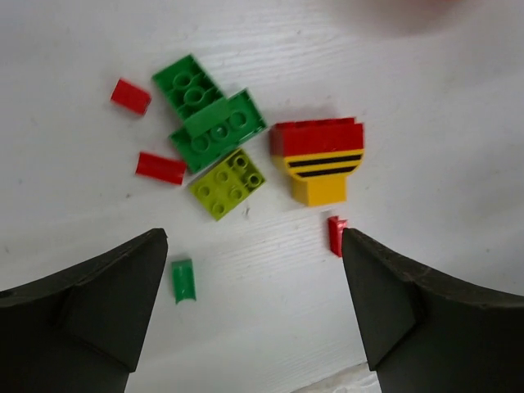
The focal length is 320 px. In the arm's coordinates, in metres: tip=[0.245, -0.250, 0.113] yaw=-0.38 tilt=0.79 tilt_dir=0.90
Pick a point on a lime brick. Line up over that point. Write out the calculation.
Lime brick: pixel (229, 184)
Spot straight below the gripper: (223, 208)
Error right in the image ≈ 0.005 m
Error up in the image ≈ 0.017 m
Image right, in the arm's axes = (cos(yaw), sin(yaw)) = (cos(-0.38), sin(-0.38)) = (0.929, -0.371)
Image up, in the arm's axes = (-sin(yaw), cos(yaw)) = (0.371, 0.929)
Move = error right × image right + error up × image up = 0.005 × (0.929, -0.371) + 0.017 × (0.371, 0.929) = (0.011, 0.014) m
New position = tip + move = (0.245, -0.250) + (0.011, 0.014) = (0.256, -0.236) m
Distance to move = √(0.011² + 0.014²) = 0.018 m
Lined up before the move (within 0.02 m)? 0.018 < 0.02, so yes
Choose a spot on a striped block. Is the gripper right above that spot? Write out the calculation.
Striped block: pixel (318, 156)
Spot straight below the gripper: (223, 208)
Error right in the image ≈ 0.066 m
Error up in the image ≈ 0.036 m
Image right, in the arm's axes = (cos(yaw), sin(yaw)) = (cos(-0.38), sin(-0.38)) = (0.929, -0.371)
Image up, in the arm's axes = (-sin(yaw), cos(yaw)) = (0.371, 0.929)
Move = error right × image right + error up × image up = 0.066 × (0.929, -0.371) + 0.036 × (0.371, 0.929) = (0.075, 0.009) m
New position = tip + move = (0.245, -0.250) + (0.075, 0.009) = (0.320, -0.241) m
Distance to move = √(0.075² + 0.009²) = 0.076 m
Lined up (within 0.02 m)? 0.076 ≥ 0.02, so no
